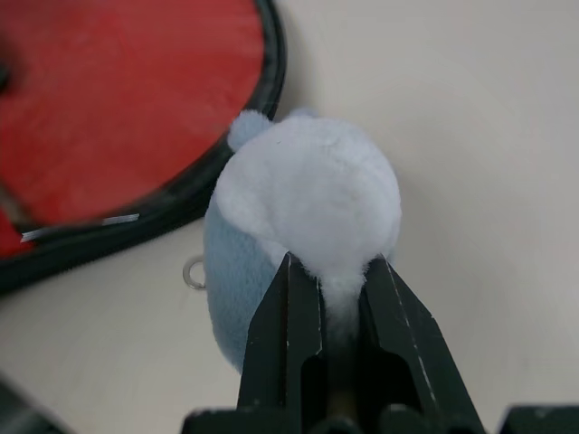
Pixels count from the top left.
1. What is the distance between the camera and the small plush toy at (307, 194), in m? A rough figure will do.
The depth is 0.08 m.
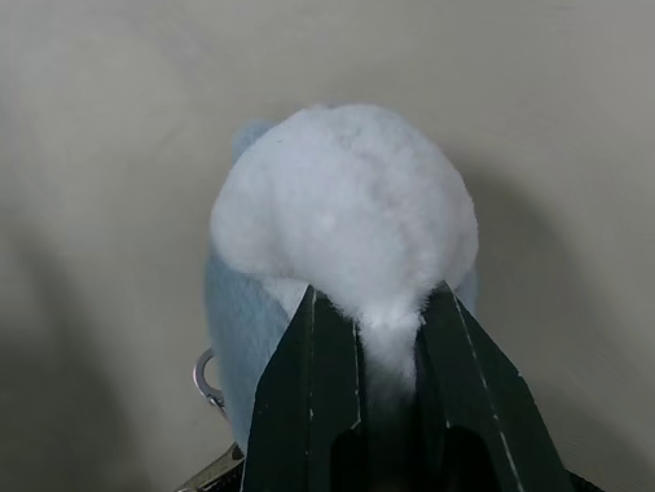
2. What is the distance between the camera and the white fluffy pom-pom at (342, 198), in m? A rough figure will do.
The depth is 0.08 m.
